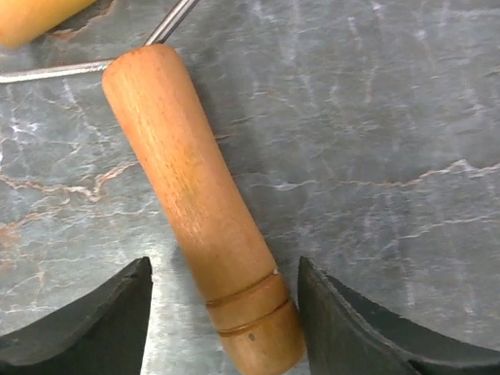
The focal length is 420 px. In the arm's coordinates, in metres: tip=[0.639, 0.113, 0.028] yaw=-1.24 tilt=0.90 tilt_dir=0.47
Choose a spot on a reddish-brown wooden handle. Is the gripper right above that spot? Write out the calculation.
Reddish-brown wooden handle: pixel (202, 202)
Going straight down, the gripper lands at: (225, 266)
Gap right in the picture ≈ -0.005 m
Gap up in the picture ≈ 0.022 m
Picture right, in the arm's axes = (cos(yaw), sin(yaw)) = (cos(-1.24), sin(-1.24)) = (0.325, -0.946)
Picture up, in the arm's axes = (-sin(yaw), cos(yaw)) = (0.946, 0.325)
Move = gap right · picture right + gap up · picture up = -0.005 · (0.325, -0.946) + 0.022 · (0.946, 0.325) = (0.019, 0.012) m
New position = tip + move = (0.639, 0.113) + (0.019, 0.012) = (0.658, 0.125) m
Distance to move = √(0.019² + 0.012²) = 0.022 m
Lined up (within 0.02 m)? 0.022 ≥ 0.02, so no
